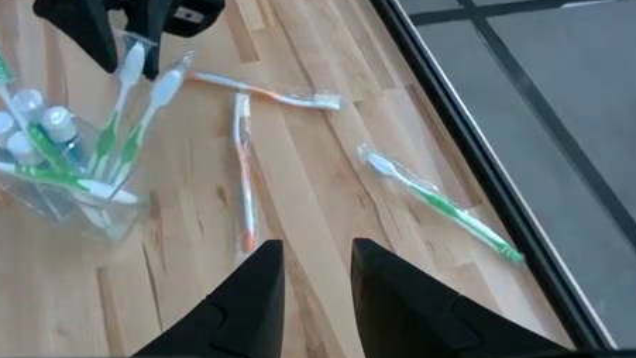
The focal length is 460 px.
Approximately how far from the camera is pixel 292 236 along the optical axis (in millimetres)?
447

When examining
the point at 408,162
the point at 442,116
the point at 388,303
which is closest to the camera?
the point at 388,303

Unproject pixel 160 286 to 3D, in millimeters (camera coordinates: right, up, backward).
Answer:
(-140, -96, -397)

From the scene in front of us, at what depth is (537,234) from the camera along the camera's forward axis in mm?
486

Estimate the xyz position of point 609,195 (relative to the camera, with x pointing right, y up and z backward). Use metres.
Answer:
(1.019, -0.058, -1.688)

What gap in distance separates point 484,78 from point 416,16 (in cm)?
39.2

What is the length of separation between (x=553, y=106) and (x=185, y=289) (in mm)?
1824

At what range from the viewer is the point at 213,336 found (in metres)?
0.06

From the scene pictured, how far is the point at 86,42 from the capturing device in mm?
302

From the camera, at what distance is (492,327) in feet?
0.23

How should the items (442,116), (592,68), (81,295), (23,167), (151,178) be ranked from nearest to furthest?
(23,167), (81,295), (151,178), (442,116), (592,68)

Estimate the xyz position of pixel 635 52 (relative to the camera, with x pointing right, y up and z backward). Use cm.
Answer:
(138.9, 55.3, -213.0)

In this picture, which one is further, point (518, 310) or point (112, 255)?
point (518, 310)

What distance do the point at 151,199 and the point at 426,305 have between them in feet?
1.32

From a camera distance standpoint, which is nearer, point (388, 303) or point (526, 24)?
point (388, 303)

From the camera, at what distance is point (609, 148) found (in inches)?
71.09

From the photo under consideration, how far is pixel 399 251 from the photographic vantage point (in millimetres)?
462

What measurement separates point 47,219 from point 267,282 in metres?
0.40

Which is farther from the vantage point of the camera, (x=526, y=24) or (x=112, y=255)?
(x=526, y=24)

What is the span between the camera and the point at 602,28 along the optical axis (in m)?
2.18

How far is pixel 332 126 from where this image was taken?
524 mm

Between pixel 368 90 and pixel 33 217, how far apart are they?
38.6cm
